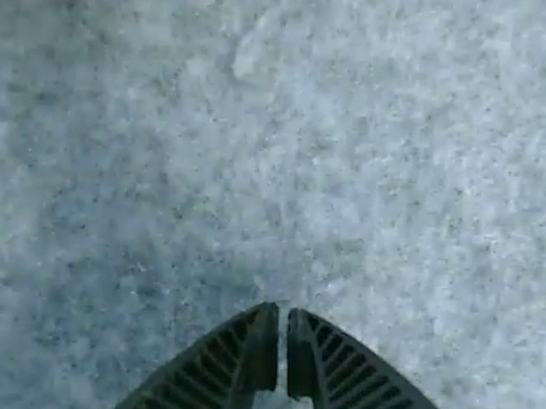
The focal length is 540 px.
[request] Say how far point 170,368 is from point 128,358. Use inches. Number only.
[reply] 1.7
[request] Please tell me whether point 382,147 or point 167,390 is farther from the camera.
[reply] point 382,147
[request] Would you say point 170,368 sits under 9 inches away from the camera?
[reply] Yes
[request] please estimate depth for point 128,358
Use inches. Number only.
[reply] 5.5
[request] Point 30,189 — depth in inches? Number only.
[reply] 6.0
